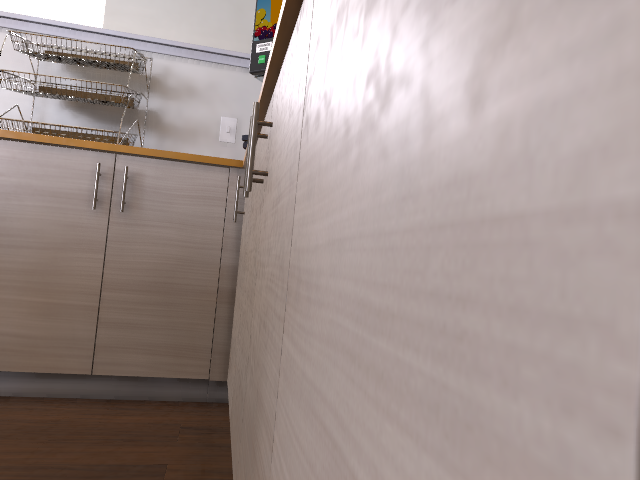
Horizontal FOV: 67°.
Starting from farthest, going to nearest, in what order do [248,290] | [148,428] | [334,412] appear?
1. [148,428]
2. [248,290]
3. [334,412]

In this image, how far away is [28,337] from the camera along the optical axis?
5.322ft

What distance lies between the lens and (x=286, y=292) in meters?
0.491

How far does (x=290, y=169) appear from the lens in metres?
0.556

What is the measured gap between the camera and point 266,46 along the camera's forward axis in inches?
73.72

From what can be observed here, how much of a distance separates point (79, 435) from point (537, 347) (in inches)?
61.58

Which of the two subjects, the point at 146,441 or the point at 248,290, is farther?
the point at 146,441

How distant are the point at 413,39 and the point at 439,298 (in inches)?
4.40

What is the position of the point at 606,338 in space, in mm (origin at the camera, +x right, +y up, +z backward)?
(52, -18, -87)

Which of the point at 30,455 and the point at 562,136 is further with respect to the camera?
the point at 30,455

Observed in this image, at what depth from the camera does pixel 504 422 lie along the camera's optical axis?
114 millimetres

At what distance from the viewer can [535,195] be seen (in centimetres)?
11.1

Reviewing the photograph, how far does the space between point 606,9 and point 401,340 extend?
12.2 cm

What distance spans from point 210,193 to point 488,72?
1.685 m

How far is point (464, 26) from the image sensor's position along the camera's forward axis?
0.155 meters

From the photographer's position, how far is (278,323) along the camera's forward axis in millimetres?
527

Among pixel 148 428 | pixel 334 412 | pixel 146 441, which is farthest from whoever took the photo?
pixel 148 428

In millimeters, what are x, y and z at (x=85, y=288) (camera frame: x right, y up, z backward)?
(-808, -167, -1663)

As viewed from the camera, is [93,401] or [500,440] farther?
[93,401]

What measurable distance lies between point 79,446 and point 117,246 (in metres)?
0.661

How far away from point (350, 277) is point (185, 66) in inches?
92.04

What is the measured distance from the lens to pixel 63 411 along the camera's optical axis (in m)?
1.561

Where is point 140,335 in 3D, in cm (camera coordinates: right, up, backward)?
(-63.0, -33.5, -169.4)
